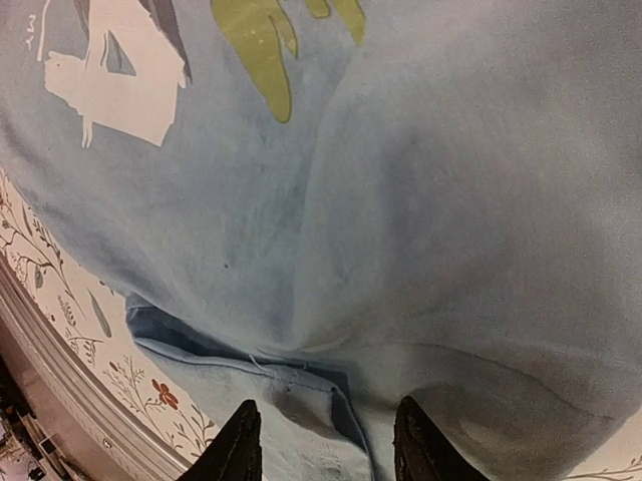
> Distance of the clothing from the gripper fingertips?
6.2 cm
